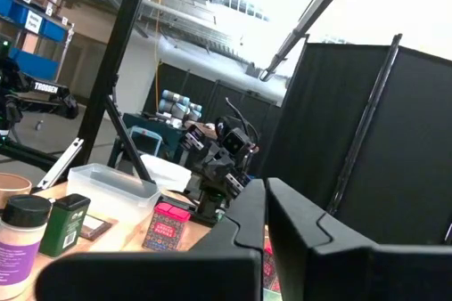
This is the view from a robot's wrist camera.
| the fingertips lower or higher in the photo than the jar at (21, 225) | higher |
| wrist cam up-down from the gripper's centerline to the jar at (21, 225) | down 14.3 cm |
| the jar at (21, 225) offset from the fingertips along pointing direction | 16.9 cm |
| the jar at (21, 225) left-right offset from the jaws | left 24.8 cm |
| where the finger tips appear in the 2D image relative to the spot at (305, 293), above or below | above |
